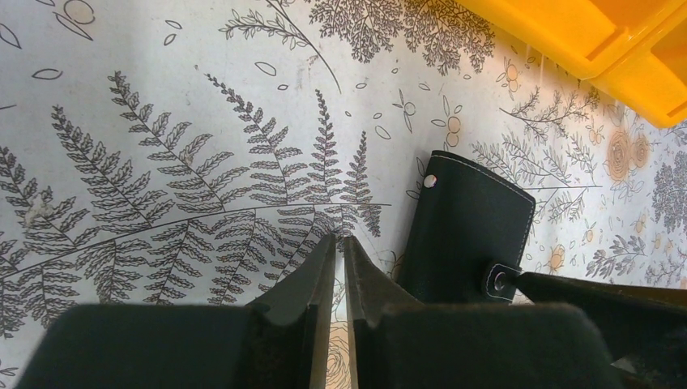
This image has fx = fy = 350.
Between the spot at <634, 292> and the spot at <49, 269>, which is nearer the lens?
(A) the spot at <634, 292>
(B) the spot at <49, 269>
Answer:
B
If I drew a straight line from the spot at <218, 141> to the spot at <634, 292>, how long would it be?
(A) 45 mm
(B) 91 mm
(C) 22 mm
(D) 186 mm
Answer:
D
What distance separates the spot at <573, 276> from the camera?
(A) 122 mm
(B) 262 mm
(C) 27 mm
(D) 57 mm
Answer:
B
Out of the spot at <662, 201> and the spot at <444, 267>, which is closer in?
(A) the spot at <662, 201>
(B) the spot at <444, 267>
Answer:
B
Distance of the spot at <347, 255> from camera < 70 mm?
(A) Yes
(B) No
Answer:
B
